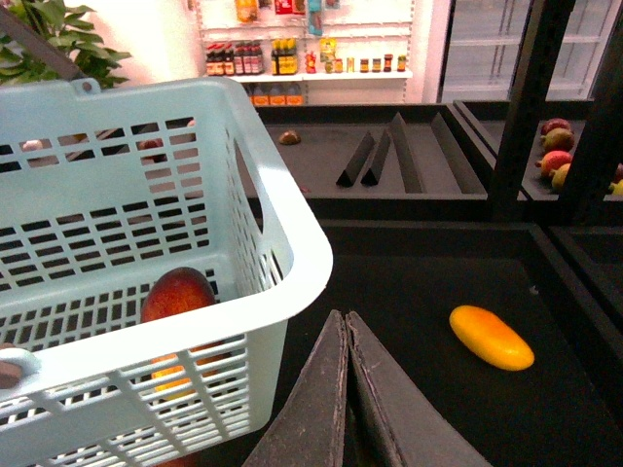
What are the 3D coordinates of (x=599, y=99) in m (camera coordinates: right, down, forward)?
(0.488, -0.235, 0.651)

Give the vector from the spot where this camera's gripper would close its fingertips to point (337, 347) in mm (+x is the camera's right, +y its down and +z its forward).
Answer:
(-2, 1, -18)

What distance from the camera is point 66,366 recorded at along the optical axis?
5.17 inches

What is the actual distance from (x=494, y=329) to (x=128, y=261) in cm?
50.8

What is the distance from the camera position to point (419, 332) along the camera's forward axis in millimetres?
620

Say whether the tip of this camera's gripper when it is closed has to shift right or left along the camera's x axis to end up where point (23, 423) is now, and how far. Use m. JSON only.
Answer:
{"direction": "left", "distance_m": 0.134}

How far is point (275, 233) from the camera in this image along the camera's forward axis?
204mm

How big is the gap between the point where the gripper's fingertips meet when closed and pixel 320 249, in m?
0.075

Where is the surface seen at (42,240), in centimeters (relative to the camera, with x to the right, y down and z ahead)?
(-27.6, 0.3, 39.4)

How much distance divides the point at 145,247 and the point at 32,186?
11.7 cm

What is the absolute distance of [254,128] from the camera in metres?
0.278

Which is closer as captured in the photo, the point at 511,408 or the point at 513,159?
the point at 511,408

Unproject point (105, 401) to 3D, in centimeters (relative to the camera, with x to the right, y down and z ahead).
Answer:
(-9.6, 7.7, 18.0)

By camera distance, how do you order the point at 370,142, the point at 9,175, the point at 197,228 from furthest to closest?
the point at 370,142 → the point at 197,228 → the point at 9,175

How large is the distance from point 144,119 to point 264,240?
0.200m

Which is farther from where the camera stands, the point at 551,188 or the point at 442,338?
the point at 551,188

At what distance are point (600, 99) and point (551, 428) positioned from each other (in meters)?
0.535

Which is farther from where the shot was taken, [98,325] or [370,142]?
[370,142]

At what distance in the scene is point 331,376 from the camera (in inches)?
2.92

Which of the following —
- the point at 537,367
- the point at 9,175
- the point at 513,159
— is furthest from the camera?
the point at 513,159

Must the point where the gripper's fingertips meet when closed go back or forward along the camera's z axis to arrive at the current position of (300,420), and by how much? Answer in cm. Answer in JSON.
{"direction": "back", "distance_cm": 3.7}

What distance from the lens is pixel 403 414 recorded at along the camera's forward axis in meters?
0.065

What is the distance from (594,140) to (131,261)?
0.762 m

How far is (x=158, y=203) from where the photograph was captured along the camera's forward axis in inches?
15.86

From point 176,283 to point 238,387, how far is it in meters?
0.139

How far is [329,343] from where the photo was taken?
0.083m

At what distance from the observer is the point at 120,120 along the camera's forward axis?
345mm
